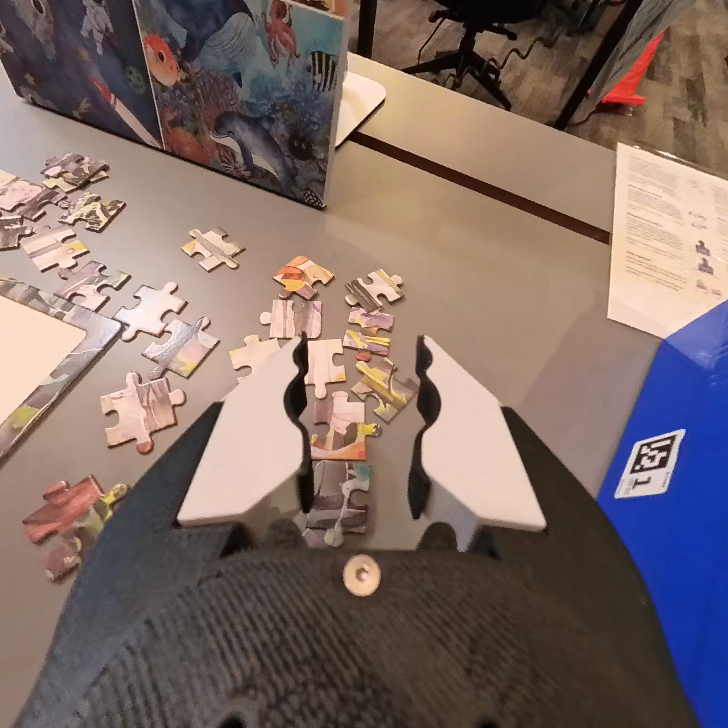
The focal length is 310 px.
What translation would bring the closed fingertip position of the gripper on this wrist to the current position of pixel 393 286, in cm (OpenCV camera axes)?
(2.3, -4.5, 8.2)

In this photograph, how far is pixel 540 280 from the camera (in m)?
0.257

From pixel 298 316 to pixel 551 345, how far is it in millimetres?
187

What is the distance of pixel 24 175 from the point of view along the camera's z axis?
241 mm

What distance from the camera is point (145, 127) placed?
26.1 centimetres

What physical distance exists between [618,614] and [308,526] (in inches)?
5.39

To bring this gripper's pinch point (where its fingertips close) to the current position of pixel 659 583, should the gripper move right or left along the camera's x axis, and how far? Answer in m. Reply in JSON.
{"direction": "right", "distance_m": 0.107}

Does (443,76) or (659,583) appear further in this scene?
(443,76)

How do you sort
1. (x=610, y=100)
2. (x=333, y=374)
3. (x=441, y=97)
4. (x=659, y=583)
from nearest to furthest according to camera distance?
1. (x=659, y=583)
2. (x=333, y=374)
3. (x=441, y=97)
4. (x=610, y=100)

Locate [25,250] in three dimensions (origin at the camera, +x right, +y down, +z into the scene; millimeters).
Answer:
(-234, -79, 211)

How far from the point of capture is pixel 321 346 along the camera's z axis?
20.5cm

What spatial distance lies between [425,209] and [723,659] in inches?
11.77

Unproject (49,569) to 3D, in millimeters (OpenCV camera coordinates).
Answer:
(-143, 93, 139)

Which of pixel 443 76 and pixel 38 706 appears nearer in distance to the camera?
pixel 38 706

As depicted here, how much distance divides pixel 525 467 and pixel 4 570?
0.723 ft

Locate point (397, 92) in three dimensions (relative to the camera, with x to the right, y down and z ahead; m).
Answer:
(0.040, -0.329, 0.369)

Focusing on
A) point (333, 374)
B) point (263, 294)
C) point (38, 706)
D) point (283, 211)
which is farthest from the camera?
point (283, 211)

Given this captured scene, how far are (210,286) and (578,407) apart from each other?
0.882 feet

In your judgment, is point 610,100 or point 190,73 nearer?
point 190,73

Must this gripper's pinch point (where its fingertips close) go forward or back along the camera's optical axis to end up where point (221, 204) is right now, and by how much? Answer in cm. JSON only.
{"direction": "forward", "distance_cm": 10.0}

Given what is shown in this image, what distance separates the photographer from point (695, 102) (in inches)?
87.07

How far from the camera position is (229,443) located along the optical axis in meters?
0.078

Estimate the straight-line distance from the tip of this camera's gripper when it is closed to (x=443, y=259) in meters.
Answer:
0.142

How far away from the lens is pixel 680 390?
0.581ft

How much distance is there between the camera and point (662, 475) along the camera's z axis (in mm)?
146

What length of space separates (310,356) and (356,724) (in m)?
0.174

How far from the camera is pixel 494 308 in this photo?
0.781ft
